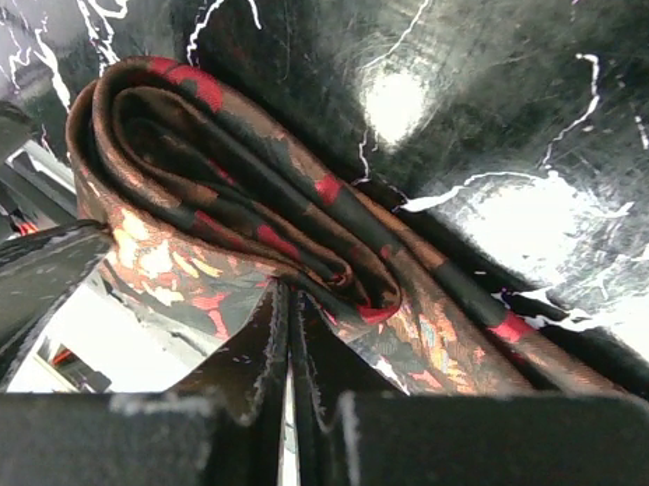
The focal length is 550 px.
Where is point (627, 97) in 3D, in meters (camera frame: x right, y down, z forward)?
(0.047, -0.023, 0.087)

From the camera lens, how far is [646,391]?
132 millimetres

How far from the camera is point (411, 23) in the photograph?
0.325ft

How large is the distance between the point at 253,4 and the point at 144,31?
1.81 inches

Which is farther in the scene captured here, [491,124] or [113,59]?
[113,59]

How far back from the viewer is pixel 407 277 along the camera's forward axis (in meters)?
0.139

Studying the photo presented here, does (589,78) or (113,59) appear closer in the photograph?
(589,78)

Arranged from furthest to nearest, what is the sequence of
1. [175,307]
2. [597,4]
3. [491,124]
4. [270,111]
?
1. [175,307]
2. [270,111]
3. [491,124]
4. [597,4]

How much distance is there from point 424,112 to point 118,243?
8.6 centimetres

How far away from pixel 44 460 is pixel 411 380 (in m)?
0.154

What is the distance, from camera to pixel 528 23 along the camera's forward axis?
0.087 meters

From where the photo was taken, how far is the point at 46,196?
12.45 inches

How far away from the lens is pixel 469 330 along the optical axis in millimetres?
138

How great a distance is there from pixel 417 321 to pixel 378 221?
0.103ft

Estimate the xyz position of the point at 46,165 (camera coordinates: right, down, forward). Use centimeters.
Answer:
(-14.8, -4.1, 28.1)

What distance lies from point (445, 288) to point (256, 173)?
0.057 m

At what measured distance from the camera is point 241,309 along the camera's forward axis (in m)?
0.154

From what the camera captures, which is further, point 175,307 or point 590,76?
point 175,307

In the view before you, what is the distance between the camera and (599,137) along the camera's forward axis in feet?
0.309

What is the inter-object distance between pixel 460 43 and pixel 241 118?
62mm

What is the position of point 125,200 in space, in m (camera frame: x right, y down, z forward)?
(-0.049, -0.010, 0.132)

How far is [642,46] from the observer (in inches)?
3.17

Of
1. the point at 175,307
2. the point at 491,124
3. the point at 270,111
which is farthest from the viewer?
the point at 175,307
